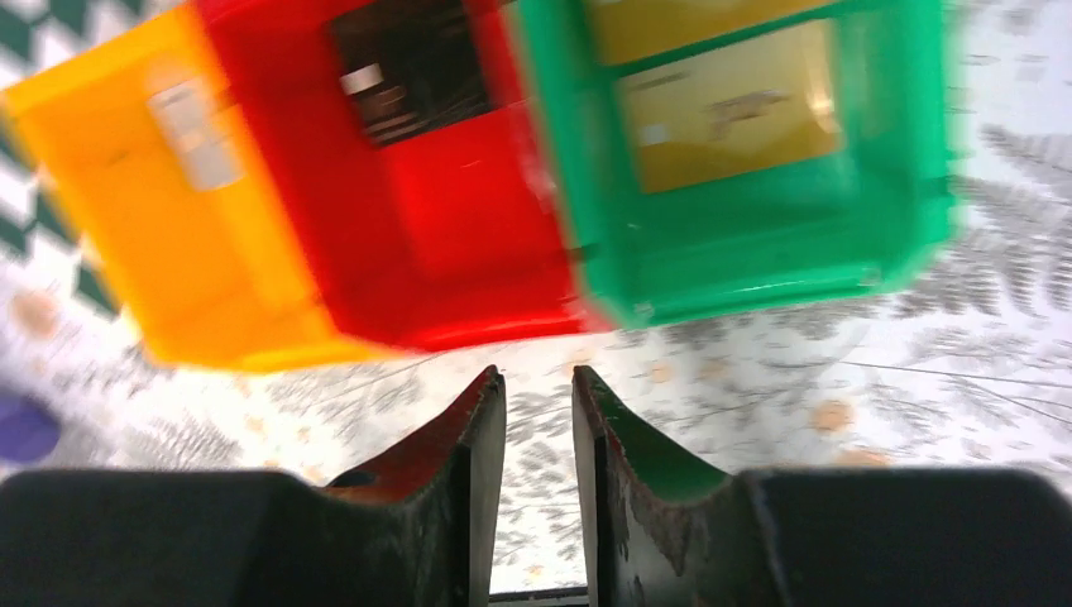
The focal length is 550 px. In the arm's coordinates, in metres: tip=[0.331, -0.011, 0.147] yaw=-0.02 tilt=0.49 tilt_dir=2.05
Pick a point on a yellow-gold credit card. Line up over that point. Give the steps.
Yellow-gold credit card: at (727, 108)
Where the gripper would land: (583, 284)
Offset right in the picture ≈ 0.048 m
Offset up in the picture ≈ 0.058 m
Picture right, in the arm's axes = (cos(yaw), sin(yaw)) = (cos(-0.02), sin(-0.02)) = (1.000, -0.020)
Picture up, in the arm's axes = (-sin(yaw), cos(yaw)) = (0.020, 1.000)
Move = offset right × picture right + offset up × picture up = 0.048 × (1.000, -0.020) + 0.058 × (0.020, 1.000) = (0.049, 0.057) m
Goal = tip + move = (0.331, -0.011) + (0.049, 0.057) = (0.380, 0.046) m
Length of the move = √(0.049² + 0.057²) = 0.075 m
Lined up before the move (within 0.02 m)? 0.075 ≥ 0.02, so no
